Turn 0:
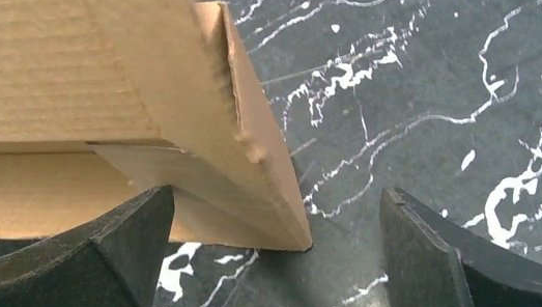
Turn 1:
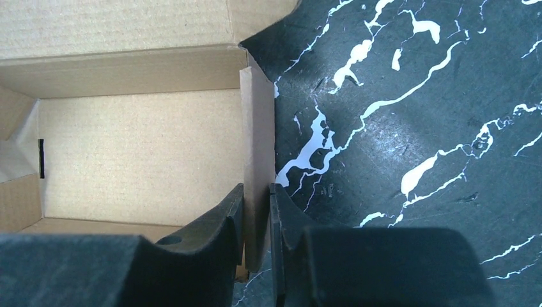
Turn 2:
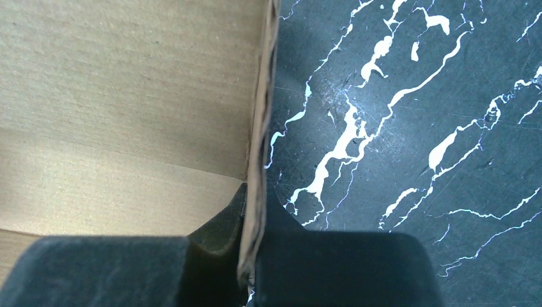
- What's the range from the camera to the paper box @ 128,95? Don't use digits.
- one hundred seventy-nine millimetres
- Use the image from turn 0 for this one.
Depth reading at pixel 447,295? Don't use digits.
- eighty-four millimetres
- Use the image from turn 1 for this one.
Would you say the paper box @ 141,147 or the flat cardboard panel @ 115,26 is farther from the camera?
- the paper box
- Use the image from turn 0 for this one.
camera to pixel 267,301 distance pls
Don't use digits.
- one hundred eighty-three millimetres
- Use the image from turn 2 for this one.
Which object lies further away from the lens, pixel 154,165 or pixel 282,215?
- pixel 154,165
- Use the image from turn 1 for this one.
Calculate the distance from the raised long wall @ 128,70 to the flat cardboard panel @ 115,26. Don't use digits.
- twenty-four millimetres
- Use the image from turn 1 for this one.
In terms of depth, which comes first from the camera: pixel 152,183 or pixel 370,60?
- pixel 370,60
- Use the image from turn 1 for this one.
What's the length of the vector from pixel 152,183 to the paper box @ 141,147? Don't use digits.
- twenty-five millimetres
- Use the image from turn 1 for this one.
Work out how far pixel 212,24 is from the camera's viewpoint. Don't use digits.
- one hundred eighteen millimetres
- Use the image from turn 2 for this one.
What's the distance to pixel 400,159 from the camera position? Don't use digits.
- one hundred seventy-eight millimetres
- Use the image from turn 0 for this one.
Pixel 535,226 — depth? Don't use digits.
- one hundred seventy millimetres
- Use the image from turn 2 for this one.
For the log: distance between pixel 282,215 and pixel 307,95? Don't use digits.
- one hundred two millimetres
